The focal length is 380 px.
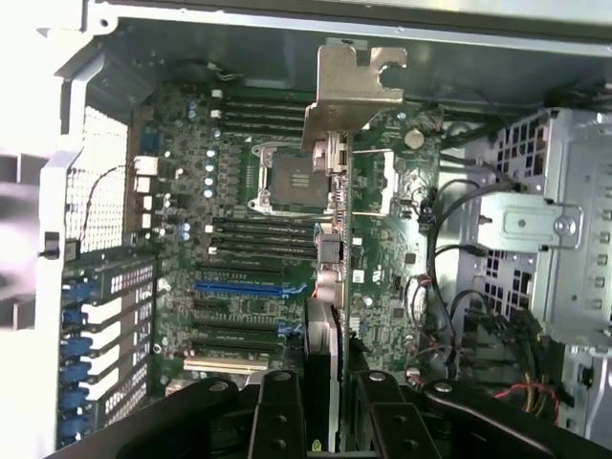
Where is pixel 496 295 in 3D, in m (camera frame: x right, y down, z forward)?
(0.193, 0.062, 0.376)

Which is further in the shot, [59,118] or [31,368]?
[31,368]

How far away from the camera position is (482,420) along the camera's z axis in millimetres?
86

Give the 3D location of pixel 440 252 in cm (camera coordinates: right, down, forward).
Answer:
(14.2, 2.0, 39.5)

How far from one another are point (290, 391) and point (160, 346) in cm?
34.6

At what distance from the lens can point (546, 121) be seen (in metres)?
0.315

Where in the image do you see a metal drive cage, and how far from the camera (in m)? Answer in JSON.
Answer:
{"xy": [549, 230], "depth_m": 0.311}

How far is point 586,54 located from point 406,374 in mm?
317

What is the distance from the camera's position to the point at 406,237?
1.287ft

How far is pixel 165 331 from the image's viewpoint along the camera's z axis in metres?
0.398

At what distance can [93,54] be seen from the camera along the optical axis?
0.816 ft

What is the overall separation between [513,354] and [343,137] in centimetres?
28.5

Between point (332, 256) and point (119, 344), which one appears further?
point (119, 344)

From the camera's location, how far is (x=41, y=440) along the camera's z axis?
0.812ft

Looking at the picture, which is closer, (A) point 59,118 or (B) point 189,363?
(A) point 59,118

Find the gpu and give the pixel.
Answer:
(326, 277)

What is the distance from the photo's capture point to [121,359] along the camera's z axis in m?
0.331

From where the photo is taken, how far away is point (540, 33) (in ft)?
0.784

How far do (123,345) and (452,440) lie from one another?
31.6 cm
